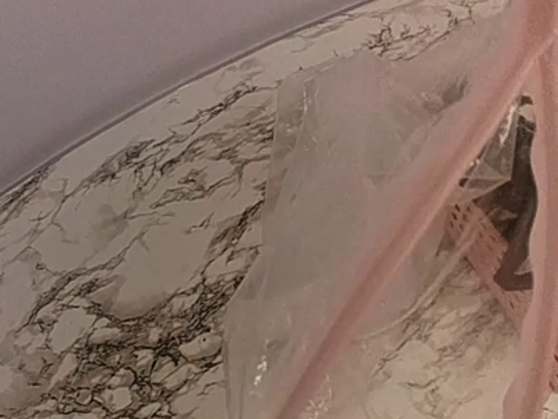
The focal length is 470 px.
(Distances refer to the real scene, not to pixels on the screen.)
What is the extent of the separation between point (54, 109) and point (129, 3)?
0.550ft

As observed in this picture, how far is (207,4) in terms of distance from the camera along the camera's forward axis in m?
0.558

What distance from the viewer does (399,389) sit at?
35.9cm

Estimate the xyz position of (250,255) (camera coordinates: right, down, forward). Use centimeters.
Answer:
(-2.7, 4.4, 44.4)

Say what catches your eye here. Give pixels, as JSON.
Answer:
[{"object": "zipper", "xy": [392, 242]}]

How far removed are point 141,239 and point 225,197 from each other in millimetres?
100

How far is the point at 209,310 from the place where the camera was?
1.377 ft

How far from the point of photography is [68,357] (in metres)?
0.412

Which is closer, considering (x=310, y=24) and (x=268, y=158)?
(x=268, y=158)

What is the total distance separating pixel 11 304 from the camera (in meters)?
0.458

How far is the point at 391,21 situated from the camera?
24.10 inches

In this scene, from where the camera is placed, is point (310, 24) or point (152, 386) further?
point (310, 24)

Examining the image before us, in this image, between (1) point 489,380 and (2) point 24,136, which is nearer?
(1) point 489,380

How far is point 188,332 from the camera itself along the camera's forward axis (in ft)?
1.345

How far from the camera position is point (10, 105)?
0.508 meters

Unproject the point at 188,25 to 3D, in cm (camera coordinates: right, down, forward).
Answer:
(-11.2, -24.0, 56.7)

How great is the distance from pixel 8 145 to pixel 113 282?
0.265 meters
